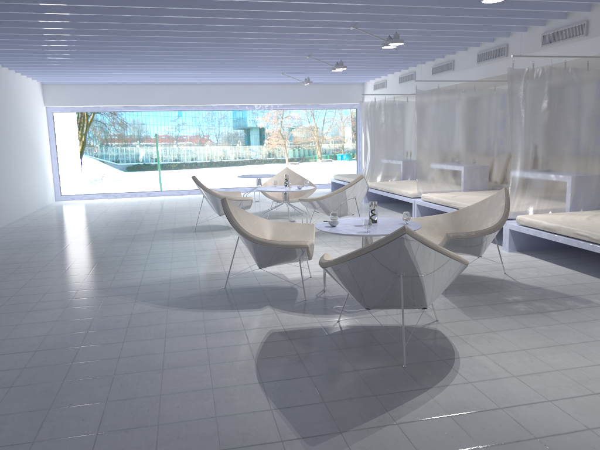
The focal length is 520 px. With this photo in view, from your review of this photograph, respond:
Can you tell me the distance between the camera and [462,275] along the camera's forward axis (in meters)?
4.54

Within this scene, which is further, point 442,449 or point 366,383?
point 366,383

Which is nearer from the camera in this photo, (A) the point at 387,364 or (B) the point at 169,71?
(A) the point at 387,364

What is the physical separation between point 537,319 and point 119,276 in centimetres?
350

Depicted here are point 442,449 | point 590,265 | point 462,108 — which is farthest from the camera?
point 462,108

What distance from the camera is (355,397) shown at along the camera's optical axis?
2.46 metres

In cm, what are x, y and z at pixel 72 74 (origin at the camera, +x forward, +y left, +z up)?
(953, 416, 276)

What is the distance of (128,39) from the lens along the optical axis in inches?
253

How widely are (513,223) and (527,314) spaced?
2.03 metres

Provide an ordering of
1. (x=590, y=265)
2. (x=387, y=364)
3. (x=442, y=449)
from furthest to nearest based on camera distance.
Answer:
(x=590, y=265), (x=387, y=364), (x=442, y=449)

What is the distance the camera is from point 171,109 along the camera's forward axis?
37.7ft

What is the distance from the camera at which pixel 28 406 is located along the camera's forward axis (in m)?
2.45

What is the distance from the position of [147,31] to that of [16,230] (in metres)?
3.58

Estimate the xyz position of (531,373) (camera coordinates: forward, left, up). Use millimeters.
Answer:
(2664, -1185, -762)

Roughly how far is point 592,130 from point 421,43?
2.74 m

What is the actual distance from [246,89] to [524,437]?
10529 millimetres

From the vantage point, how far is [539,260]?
16.5 feet

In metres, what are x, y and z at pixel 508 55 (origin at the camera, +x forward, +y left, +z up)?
(6.84, -2.74, 2.23)

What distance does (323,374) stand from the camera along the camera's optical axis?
8.90 ft

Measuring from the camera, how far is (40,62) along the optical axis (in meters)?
8.14

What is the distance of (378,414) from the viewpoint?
231 centimetres

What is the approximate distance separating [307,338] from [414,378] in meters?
0.78
